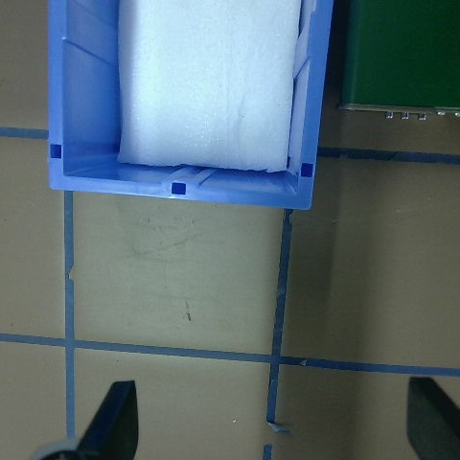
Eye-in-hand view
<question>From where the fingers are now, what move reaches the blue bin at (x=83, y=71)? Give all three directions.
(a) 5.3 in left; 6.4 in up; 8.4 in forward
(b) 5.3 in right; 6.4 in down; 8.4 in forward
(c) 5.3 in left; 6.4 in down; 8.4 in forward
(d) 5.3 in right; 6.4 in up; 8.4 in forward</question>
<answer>a</answer>
